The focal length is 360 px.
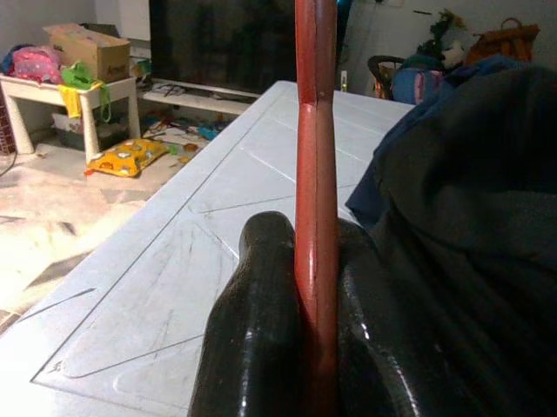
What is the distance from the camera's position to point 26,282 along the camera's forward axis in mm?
1133

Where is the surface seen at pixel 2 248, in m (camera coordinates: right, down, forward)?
(-1.000, 0.140, 1.260)

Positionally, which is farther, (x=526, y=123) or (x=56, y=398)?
(x=526, y=123)

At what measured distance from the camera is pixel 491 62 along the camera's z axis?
0.321 metres

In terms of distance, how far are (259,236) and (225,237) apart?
184 millimetres

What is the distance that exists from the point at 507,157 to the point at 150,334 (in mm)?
222

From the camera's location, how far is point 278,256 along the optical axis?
2.78 inches

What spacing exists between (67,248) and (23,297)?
25.4 centimetres

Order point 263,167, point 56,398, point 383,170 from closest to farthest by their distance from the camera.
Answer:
point 56,398
point 383,170
point 263,167

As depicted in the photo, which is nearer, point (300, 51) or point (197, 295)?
point (300, 51)

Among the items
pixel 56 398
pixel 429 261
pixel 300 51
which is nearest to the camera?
pixel 300 51

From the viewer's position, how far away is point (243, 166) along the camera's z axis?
37.3cm

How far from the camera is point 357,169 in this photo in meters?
0.403

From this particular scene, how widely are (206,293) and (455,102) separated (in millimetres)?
187

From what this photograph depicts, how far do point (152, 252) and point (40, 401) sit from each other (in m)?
0.105

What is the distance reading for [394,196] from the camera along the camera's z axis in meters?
0.206

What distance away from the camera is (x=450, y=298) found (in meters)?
0.161

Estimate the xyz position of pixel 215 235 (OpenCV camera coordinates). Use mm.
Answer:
(-48, 20, 260)

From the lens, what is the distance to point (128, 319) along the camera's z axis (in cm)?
18.6

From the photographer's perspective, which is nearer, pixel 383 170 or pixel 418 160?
pixel 418 160

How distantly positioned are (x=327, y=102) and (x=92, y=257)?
7.89 inches

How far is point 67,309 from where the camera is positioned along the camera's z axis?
0.187 m

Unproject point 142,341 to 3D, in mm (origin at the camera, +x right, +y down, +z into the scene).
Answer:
(-69, 67, 175)
